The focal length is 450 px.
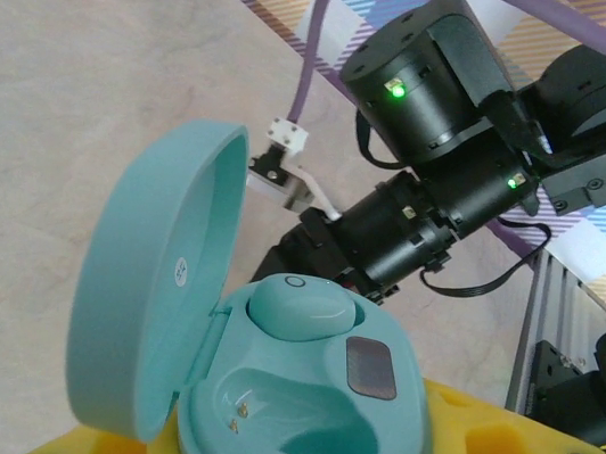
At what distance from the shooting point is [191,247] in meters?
0.085

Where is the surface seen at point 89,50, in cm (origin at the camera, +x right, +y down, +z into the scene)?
(-21.0, -17.3, 44.1)

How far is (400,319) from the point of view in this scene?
431mm

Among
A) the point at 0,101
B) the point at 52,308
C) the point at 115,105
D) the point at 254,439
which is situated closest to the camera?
the point at 254,439

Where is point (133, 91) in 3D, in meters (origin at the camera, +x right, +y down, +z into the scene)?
(-0.164, -0.131, 0.436)

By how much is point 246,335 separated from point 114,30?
0.500m

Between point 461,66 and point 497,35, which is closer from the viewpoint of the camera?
point 461,66

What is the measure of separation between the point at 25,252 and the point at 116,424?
281 millimetres

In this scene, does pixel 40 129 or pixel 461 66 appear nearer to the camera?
pixel 461 66

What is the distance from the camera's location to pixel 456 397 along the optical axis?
0.251 feet

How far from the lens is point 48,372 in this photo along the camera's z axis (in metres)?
0.253

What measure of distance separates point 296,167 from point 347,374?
0.226 meters

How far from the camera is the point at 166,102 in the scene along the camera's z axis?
1.482ft

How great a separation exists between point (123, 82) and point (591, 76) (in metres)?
0.389

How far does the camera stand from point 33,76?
384mm

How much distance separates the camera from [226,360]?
0.074 m

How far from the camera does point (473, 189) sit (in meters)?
0.247

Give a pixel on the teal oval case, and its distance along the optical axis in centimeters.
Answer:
(299,427), 6.9 centimeters
